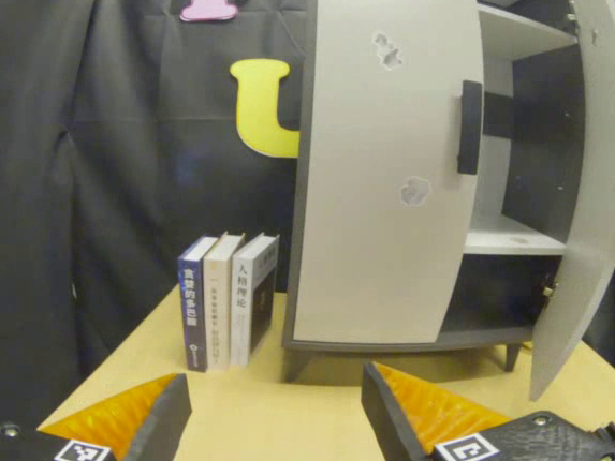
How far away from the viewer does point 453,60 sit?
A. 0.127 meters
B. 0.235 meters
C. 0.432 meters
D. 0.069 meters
C

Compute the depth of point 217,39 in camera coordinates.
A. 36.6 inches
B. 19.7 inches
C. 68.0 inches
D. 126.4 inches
A

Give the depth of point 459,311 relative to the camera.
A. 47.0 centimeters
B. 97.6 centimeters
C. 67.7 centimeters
C

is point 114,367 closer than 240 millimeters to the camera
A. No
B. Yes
A

